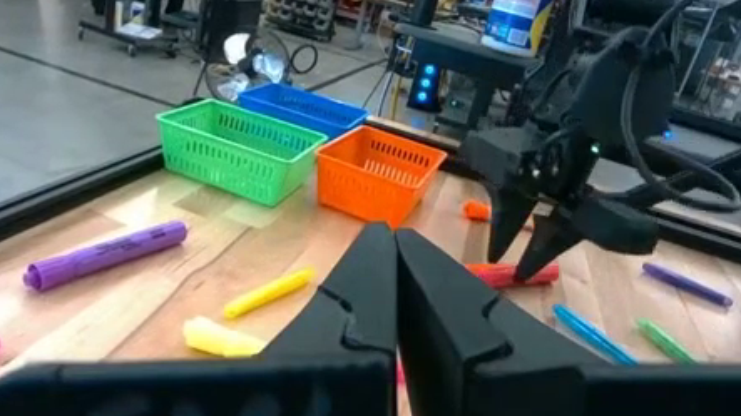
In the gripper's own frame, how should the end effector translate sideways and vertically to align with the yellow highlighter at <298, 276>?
left: 4.2 centimeters, down: 12.6 centimeters

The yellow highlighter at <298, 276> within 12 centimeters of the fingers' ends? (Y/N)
N

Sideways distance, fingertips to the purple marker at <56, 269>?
left: 16.7 centimeters

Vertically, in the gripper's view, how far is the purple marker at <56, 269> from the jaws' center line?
down: 10.0 centimeters

